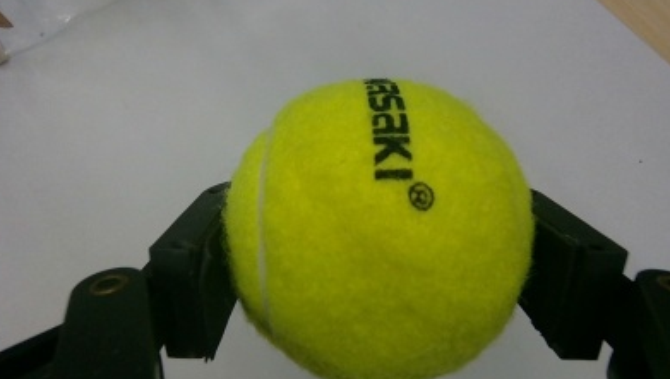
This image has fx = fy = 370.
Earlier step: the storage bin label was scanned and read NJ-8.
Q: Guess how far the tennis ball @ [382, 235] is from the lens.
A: 60 millimeters
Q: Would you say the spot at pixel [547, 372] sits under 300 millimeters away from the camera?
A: yes
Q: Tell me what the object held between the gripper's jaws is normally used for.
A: It is normally hit back and forth with rackets in a game of tennis.
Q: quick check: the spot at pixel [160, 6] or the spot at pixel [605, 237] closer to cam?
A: the spot at pixel [605, 237]
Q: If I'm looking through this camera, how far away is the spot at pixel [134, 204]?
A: 218 millimeters
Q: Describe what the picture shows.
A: A yellow-green tennis ball with black lettering is held between two black gripper fingers above a white surface.
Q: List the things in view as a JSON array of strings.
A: ["tennis ball", "black gripper fingers", "white surface", "clear plastic item"]
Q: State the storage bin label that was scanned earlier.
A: The scanned storage bin label was NJ-8.
